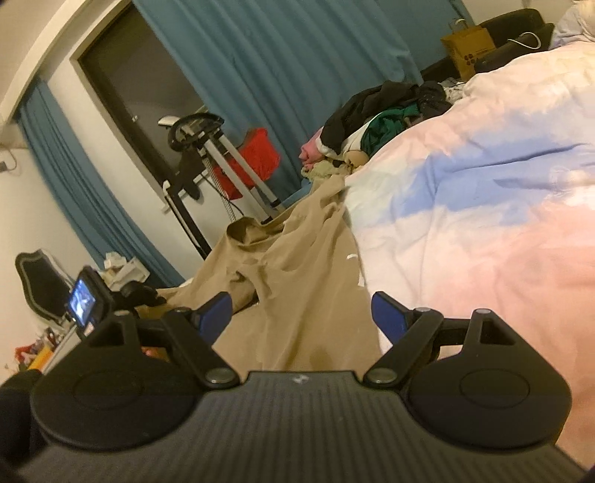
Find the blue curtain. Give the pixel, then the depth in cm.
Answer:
[283,56], 126.6 cm

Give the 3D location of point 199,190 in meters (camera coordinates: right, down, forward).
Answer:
(-0.621, -0.244, 1.576)

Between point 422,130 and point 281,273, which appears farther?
point 422,130

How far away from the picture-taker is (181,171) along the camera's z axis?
5.347 feet

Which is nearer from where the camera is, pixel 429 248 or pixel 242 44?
pixel 429 248

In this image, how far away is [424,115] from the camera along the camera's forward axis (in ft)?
3.19

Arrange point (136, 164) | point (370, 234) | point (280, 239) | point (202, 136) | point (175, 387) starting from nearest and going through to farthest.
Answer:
1. point (175, 387)
2. point (370, 234)
3. point (280, 239)
4. point (202, 136)
5. point (136, 164)

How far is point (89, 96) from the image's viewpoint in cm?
130.6

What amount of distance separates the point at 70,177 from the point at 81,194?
162mm

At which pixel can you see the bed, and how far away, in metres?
(483, 223), 0.233 metres

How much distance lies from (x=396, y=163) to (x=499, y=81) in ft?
1.00

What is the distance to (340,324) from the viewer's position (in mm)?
233

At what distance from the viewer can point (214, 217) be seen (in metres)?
1.65

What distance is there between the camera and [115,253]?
1.52 meters

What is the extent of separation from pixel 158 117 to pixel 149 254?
3.015 feet

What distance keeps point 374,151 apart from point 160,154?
1379 mm

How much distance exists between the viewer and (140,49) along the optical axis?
1327 mm

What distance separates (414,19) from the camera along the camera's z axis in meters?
1.15

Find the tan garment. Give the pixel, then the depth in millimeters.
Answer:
[298, 282], 315 millimeters

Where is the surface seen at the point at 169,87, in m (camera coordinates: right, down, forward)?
(-0.862, -0.927, 1.462)
